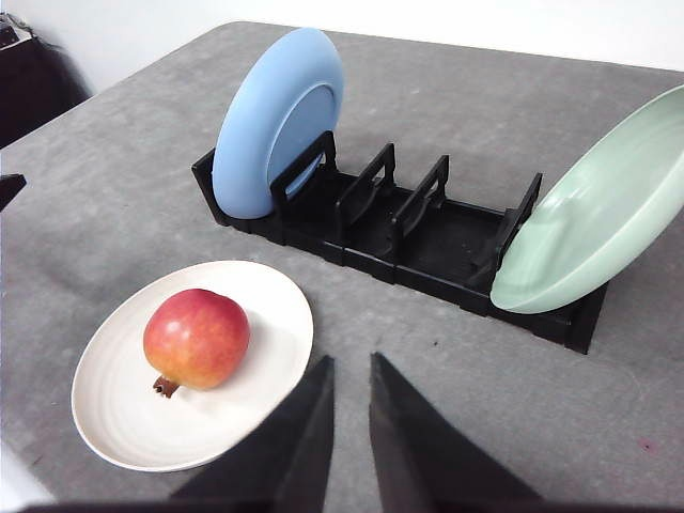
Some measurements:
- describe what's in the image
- A pomegranate sits on a white plate on a grey surface, next to a black rack holding a blue dish and a pale green dish, with dark gripper fingers at the bottom edge.
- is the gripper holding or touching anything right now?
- No, there's nothing between the gripper fingers and they don't appear to be touching anything.
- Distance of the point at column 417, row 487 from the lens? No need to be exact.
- 7 centimeters.
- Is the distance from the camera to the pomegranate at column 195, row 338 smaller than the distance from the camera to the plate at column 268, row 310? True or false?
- True.
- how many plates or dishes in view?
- Three
